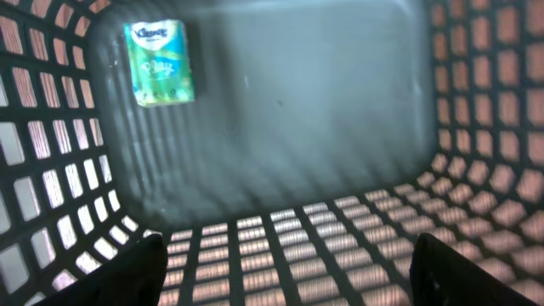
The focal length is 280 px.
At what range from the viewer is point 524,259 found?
18.6 cm

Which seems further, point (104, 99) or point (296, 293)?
point (104, 99)

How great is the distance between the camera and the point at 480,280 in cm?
6.3

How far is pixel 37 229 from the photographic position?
175mm

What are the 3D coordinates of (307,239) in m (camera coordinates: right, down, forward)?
(0.031, 0.077, 0.250)

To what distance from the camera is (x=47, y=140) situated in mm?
195

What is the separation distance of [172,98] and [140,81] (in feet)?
0.102

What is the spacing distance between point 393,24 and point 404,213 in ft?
0.691

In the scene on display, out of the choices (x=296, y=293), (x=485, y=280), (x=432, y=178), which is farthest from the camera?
(x=432, y=178)

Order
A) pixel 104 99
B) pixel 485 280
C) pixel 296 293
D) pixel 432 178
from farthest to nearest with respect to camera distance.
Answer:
pixel 432 178, pixel 104 99, pixel 296 293, pixel 485 280

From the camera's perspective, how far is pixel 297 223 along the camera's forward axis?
10.82 inches

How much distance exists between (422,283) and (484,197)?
227 mm

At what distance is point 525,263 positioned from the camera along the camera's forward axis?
183mm

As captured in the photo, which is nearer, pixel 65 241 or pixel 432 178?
pixel 65 241

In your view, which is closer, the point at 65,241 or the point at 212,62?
the point at 65,241

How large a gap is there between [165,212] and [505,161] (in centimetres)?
33.4

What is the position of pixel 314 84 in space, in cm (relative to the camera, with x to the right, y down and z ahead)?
(4.6, -7.7, 30.6)

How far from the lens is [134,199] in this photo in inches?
11.36

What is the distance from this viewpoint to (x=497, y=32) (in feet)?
0.787

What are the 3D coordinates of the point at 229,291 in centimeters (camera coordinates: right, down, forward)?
(-3.1, 10.0, 19.9)

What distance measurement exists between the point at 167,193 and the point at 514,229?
31.2cm

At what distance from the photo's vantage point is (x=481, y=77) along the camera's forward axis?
0.260 m

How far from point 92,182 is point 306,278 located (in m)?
0.196
